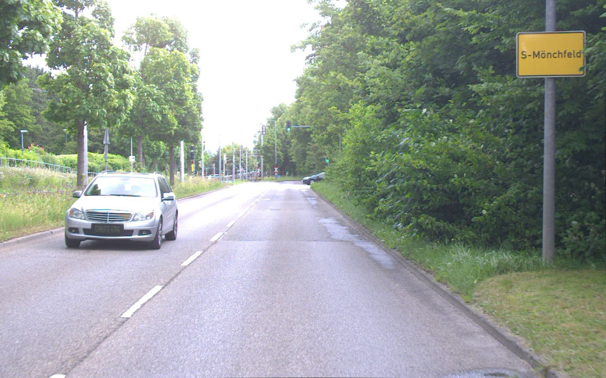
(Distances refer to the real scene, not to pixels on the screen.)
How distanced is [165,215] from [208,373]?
12.7m

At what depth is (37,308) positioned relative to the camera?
11.6 m

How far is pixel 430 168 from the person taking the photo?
1673cm

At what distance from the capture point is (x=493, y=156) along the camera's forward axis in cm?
1888

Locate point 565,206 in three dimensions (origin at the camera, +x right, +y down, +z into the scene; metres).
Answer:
(4.07, 0.33, 16.66)

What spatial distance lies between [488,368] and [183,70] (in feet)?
136

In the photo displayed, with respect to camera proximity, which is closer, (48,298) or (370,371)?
(370,371)

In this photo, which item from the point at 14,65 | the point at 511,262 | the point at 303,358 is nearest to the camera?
the point at 303,358

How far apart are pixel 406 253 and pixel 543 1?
16.4 feet

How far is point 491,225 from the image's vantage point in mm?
16478

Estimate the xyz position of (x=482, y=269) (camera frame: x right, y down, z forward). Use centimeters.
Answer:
(227, 104, 1351)

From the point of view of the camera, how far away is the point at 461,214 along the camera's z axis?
1804 centimetres

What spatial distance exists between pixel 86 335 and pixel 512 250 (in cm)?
836

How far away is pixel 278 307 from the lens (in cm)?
1201

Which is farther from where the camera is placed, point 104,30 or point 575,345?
point 104,30

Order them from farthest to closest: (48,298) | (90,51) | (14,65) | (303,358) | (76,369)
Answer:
(90,51) → (14,65) → (48,298) → (303,358) → (76,369)

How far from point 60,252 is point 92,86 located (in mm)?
17020

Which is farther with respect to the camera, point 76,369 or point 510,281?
point 510,281

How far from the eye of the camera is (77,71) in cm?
3391

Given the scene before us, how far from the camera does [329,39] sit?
57.2 metres

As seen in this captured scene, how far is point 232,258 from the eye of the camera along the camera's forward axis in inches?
738

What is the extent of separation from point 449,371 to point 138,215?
12.9m

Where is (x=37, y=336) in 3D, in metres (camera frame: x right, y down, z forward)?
(-2.37, 1.35, 9.71)
